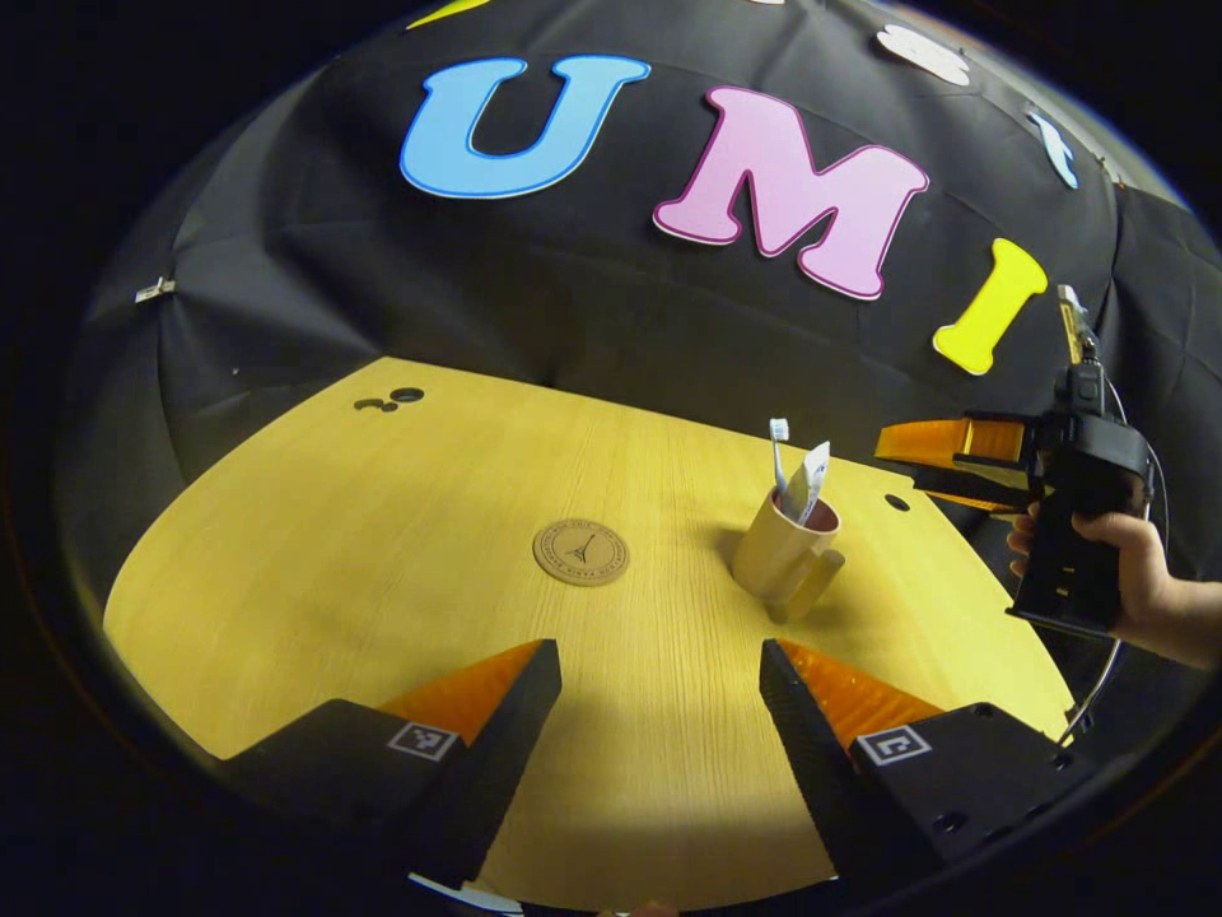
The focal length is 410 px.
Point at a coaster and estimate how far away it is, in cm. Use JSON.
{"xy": [579, 549], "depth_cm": 35.5}
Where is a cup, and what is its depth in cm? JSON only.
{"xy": [783, 564], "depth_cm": 34.6}
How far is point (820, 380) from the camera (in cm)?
61.7
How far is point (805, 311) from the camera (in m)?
0.543
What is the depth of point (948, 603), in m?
0.439
